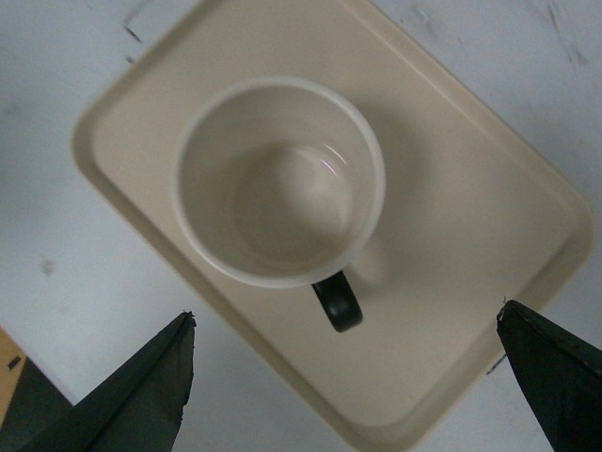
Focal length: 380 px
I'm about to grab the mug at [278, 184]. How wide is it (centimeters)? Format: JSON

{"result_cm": 9.1}

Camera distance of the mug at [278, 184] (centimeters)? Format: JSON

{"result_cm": 25.0}

